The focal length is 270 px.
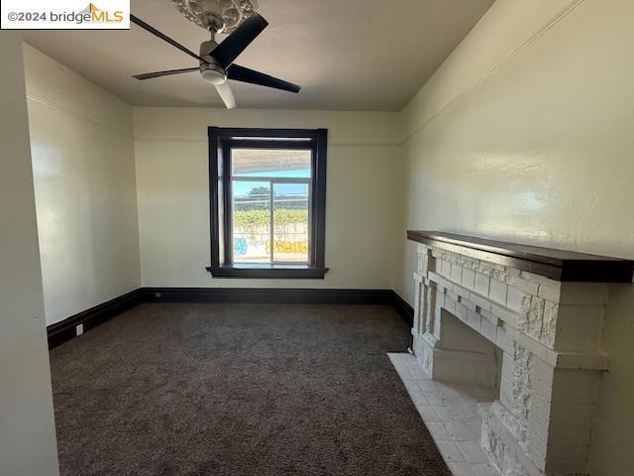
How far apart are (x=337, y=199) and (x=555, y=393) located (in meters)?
3.02

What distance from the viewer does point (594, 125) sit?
1137mm

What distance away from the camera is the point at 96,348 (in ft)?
8.50

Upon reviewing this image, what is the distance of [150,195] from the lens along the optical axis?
3756 mm

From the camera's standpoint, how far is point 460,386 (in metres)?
2.13

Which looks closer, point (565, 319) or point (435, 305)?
point (565, 319)

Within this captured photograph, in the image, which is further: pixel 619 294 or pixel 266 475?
pixel 266 475

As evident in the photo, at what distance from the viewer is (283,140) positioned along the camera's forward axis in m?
3.80

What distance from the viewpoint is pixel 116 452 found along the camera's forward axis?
4.93 feet

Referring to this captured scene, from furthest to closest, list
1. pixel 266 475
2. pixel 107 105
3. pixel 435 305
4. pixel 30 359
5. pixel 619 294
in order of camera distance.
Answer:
pixel 107 105 → pixel 435 305 → pixel 266 475 → pixel 619 294 → pixel 30 359

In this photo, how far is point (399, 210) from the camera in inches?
146

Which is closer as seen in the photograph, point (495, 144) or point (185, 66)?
point (495, 144)

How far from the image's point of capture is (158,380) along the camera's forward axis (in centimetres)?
213

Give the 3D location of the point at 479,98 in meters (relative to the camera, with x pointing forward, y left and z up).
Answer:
(1.93, -1.15, 0.98)

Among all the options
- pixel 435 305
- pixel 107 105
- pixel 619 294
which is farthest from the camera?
pixel 107 105

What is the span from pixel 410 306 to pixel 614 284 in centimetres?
223

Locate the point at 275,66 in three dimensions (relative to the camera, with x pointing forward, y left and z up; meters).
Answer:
(2.60, 0.39, 1.61)

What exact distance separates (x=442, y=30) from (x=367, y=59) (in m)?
0.62

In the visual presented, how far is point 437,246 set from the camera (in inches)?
80.1

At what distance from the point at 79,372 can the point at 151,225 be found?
6.75 feet

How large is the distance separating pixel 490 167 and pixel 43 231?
3.67 meters

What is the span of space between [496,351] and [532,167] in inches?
57.8

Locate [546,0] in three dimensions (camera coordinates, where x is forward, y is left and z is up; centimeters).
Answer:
(139, -116, 120)
